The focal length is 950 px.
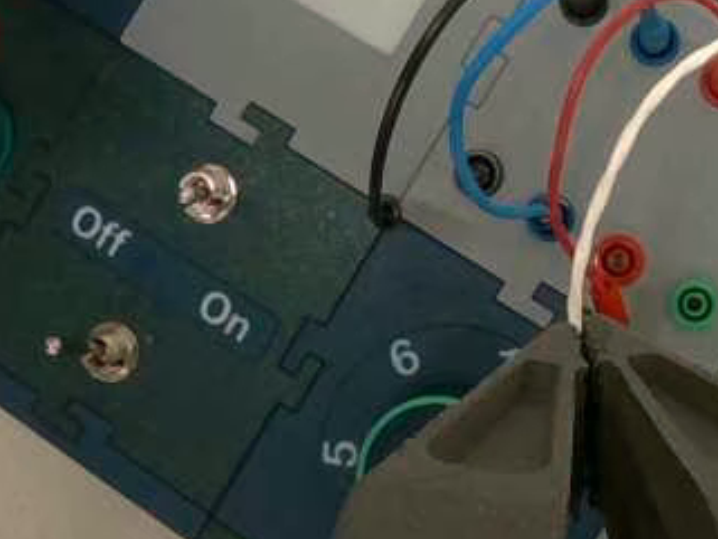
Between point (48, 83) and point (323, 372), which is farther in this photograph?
point (48, 83)

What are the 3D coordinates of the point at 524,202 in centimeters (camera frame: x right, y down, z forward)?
(4.6, -1.9, 25.9)

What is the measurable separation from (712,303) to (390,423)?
3.67 inches

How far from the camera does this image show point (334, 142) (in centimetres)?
27.5

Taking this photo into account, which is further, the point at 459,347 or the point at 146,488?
the point at 146,488

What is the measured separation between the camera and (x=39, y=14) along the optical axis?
0.986 feet

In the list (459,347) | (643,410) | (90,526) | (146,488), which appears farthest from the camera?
(90,526)

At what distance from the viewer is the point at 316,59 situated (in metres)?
0.277

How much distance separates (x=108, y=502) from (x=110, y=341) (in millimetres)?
122

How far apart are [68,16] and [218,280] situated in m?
0.093

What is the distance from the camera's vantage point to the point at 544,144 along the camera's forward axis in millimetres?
258

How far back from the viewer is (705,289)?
241mm

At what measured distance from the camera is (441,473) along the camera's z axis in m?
0.087

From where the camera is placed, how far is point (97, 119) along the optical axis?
0.295 metres

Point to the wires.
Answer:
[634,126]

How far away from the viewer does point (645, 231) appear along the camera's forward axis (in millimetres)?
249

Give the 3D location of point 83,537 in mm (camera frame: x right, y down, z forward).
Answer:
(-101, 101, 392)

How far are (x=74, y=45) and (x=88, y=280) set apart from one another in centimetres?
7.0
